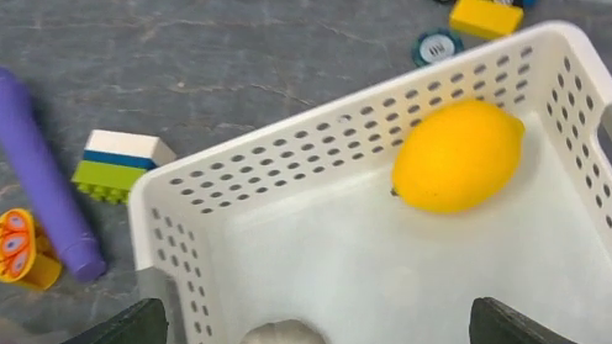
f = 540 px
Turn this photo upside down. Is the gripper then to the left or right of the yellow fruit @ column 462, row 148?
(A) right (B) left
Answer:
A
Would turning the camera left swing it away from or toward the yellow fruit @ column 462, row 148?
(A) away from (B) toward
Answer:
A
